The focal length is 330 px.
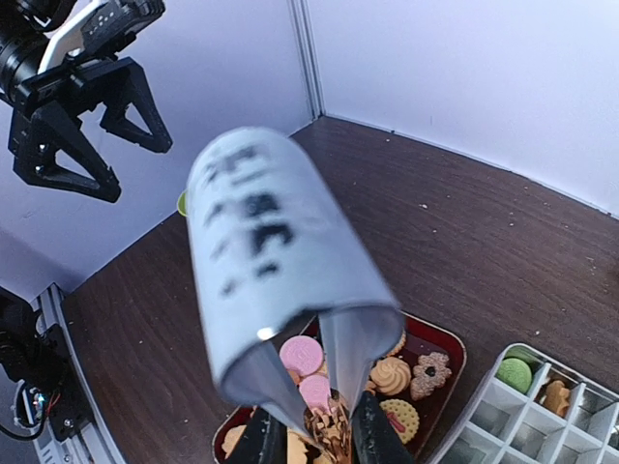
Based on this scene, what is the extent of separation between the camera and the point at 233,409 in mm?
303

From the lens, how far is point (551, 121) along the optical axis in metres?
0.423

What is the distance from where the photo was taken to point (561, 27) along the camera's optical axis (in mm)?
323

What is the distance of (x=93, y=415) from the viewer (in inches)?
11.73

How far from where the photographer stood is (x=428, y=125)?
0.615 meters

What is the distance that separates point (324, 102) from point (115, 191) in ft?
2.222

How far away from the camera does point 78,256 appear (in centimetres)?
50.7

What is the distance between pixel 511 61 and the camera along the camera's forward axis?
16.44 inches

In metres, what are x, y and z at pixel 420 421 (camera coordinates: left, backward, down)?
(-0.100, -0.263, 0.182)

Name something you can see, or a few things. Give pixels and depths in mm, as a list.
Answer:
- green cookie (514, 374): 249 mm
- nut-flecked cookie (334, 430): 68 mm

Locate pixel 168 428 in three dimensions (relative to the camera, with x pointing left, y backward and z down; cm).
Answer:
(15.9, -28.9, 21.8)

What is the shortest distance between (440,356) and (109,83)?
0.393 m

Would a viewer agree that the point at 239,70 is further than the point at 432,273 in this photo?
Yes

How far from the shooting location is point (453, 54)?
1.593 ft

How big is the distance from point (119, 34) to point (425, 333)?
1.228 ft

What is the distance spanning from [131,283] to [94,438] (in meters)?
0.246

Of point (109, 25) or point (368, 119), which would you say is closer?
point (109, 25)

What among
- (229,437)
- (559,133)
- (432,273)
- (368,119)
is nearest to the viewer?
(229,437)
